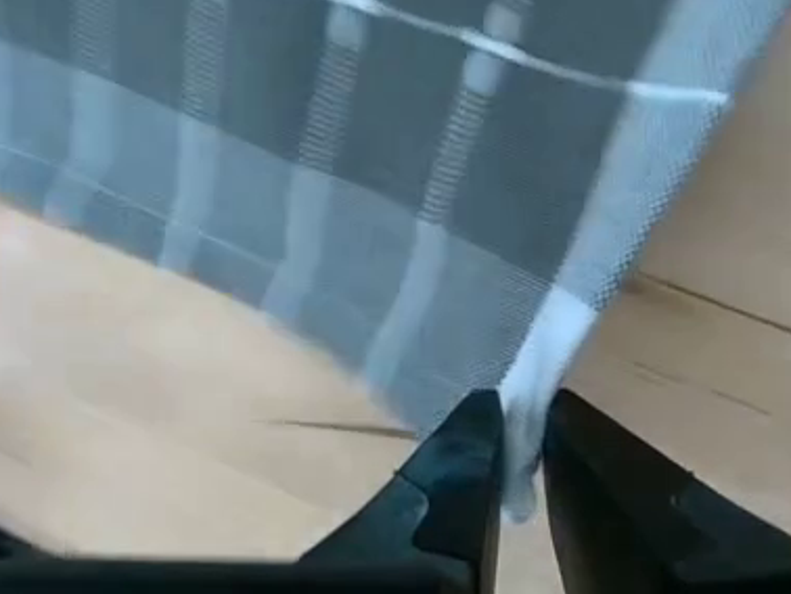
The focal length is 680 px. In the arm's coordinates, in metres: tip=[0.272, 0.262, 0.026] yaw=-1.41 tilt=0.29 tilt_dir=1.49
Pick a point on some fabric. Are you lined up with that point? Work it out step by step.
Fabric: at (371, 120)
Where the gripper would land: (558, 354)
Offset right in the picture ≈ -0.039 m
Offset up in the picture ≈ 0.045 m
Picture right, in the arm's axes = (cos(yaw), sin(yaw)) = (cos(-1.41), sin(-1.41)) = (0.160, -0.987)
Picture up, in the arm's axes = (-sin(yaw), cos(yaw)) = (0.987, 0.160)
Move = offset right · picture right + offset up · picture up = -0.039 · (0.160, -0.987) + 0.045 · (0.987, 0.160) = (0.038, 0.046) m
Target = tip + move = (0.272, 0.262) + (0.038, 0.046) = (0.310, 0.308) m
Length of the move = √(0.038² + 0.046²) = 0.060 m
Lined up (within 0.02 m)? 0.060 ≥ 0.02, so no
